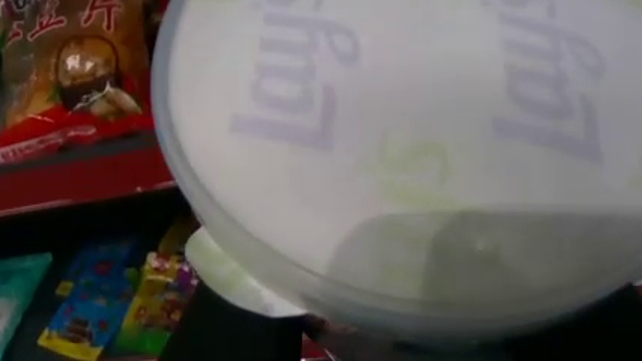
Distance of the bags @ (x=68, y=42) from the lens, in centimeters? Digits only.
48.9
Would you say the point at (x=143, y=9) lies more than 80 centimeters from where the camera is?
Nope.
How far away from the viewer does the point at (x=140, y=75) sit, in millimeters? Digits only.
493
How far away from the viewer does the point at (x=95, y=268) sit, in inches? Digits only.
36.7
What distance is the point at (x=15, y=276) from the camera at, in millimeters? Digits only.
965
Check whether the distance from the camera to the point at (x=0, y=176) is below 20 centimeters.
Nope.
